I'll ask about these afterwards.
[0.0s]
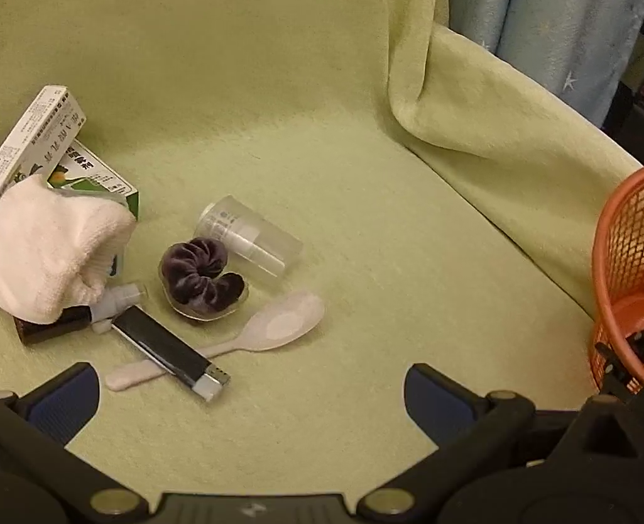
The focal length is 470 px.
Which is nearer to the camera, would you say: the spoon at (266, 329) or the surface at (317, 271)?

The spoon at (266, 329) is closer to the camera.

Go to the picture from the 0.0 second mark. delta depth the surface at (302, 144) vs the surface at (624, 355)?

246 millimetres.

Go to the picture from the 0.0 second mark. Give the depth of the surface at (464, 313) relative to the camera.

Estimated at 397 millimetres.

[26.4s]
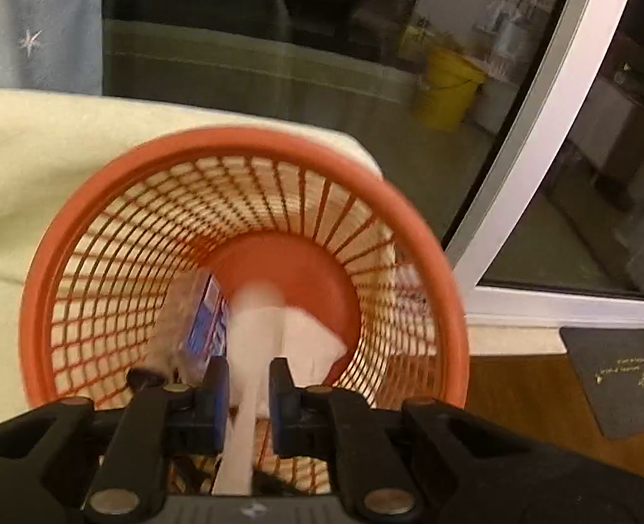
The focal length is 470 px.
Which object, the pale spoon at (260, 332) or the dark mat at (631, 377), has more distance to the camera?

the dark mat

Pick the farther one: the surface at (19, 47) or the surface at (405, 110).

The surface at (405, 110), I'd say.

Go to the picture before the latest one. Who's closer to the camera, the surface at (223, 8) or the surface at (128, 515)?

The surface at (128, 515) is in front.

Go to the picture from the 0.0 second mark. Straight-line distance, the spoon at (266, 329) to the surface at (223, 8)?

It comes to 287 millimetres.

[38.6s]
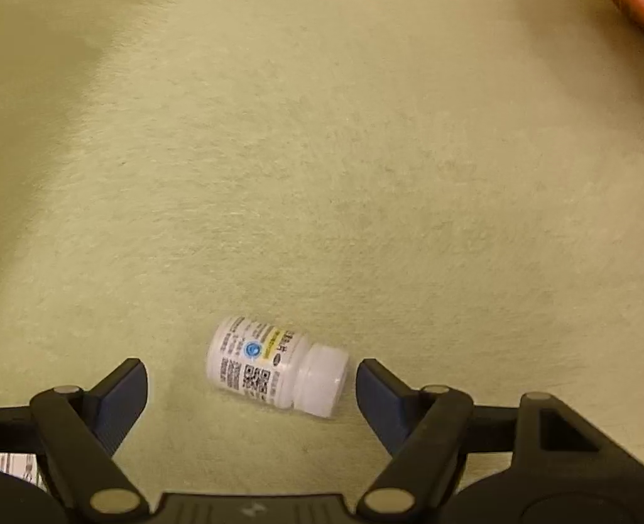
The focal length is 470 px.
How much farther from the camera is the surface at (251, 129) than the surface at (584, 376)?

Approximately 96 millimetres.

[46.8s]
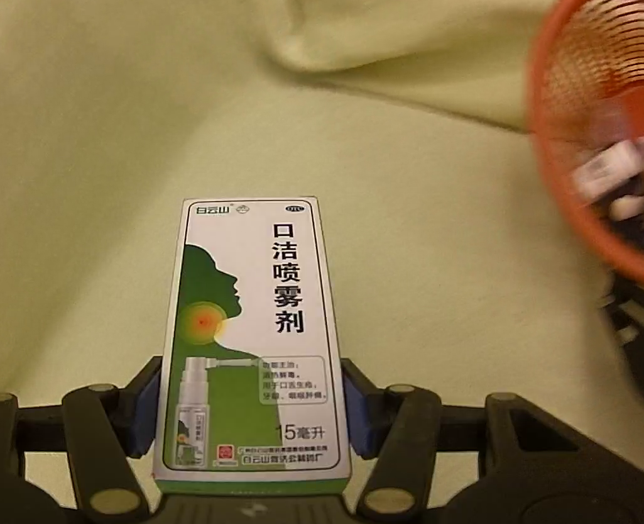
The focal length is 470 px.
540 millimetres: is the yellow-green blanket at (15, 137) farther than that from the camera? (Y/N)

N.

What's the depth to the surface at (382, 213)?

397 millimetres.

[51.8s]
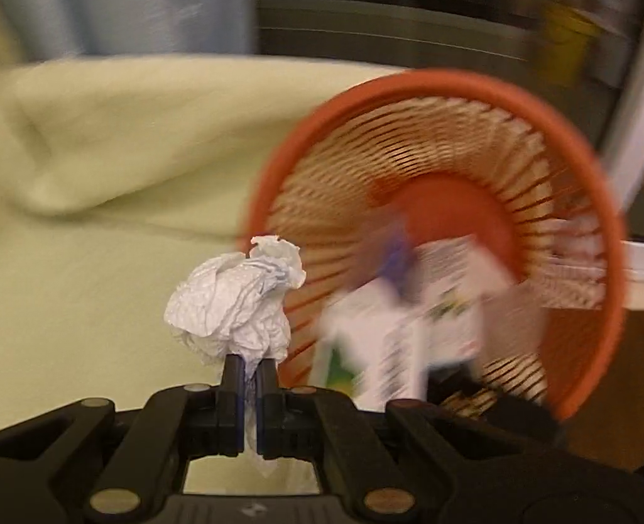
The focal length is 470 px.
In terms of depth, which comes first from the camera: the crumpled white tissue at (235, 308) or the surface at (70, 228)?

Pretty sure it's the crumpled white tissue at (235, 308).

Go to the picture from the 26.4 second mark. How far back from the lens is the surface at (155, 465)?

I'd estimate 67 millimetres.

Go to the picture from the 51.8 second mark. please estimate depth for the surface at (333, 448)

Depth: 79 millimetres.

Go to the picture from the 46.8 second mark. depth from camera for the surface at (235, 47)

The depth is 460 millimetres.

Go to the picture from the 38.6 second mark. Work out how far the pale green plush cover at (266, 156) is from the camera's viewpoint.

Maybe 239 millimetres.

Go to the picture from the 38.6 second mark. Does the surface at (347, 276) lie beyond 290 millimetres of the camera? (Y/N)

N.

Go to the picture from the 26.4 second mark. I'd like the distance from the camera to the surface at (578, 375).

Around 1088 millimetres.

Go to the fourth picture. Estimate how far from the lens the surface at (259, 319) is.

It's 136 millimetres away.

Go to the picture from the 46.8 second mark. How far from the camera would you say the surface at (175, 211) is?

About 397 millimetres from the camera.

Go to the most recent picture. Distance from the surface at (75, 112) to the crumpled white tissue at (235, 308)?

Roughly 376 millimetres in a straight line.

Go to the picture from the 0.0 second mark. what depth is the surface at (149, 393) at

Depth: 256 millimetres.

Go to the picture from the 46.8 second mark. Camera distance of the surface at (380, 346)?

It's 316 millimetres away.

